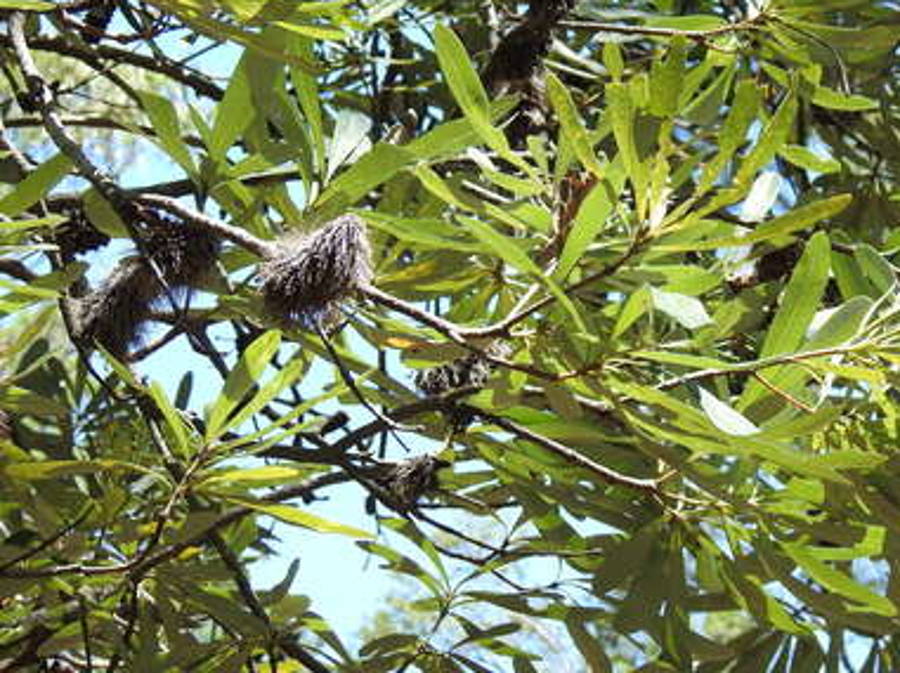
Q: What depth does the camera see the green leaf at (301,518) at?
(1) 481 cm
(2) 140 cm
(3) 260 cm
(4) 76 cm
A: 2
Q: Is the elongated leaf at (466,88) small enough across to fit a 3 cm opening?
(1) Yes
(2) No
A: 1
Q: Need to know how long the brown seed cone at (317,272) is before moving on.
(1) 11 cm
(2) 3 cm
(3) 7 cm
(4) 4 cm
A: 3
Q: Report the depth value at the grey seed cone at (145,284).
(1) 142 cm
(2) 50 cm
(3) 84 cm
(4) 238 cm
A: 1
